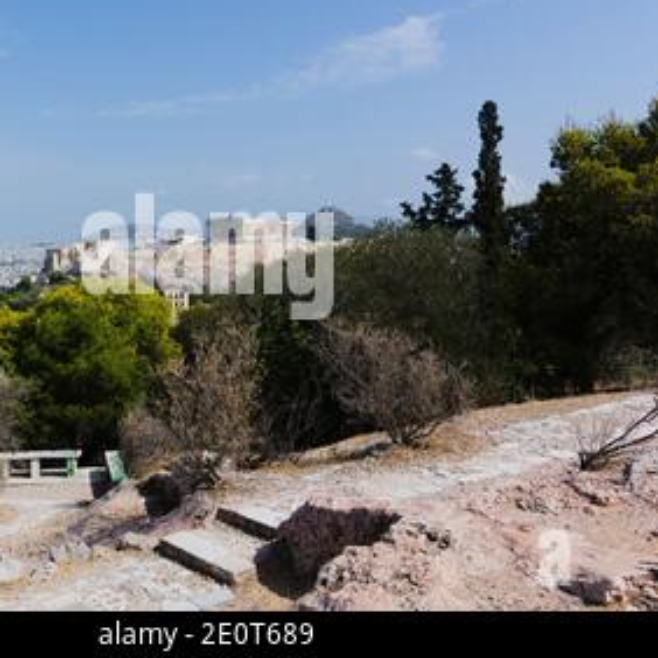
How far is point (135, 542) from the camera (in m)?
8.023
